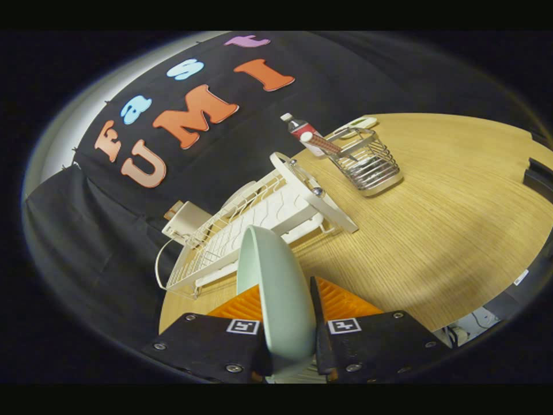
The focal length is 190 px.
Input: In terms of depth, which comes first from the camera: the wooden table at <434, 230> or the beige box at <185, 222>?
Output: wooden table
Input: Next, the distance between pixel <438, 275> and pixel <168, 102>. Answer in m. Number only.
Output: 0.969
Input: Please verify whether the lens is less than 0.2 m from pixel <361, 274>.
Output: Yes
Input: which is deeper pixel <168, 102> or pixel <180, 176>
Output: pixel <180, 176>
Input: What distance separates pixel <310, 105> from the camera (m)? Number only.
Output: 0.638
Input: At what distance from the camera does pixel <132, 215> appear (m)? Number only.
Output: 0.872
Input: pixel <241, 110> further from lens than pixel <438, 275>
Output: Yes
Input: Find the distance between the beige box at <185, 222> and pixel <310, 105>. Answer in m. Number only.
Output: 0.699
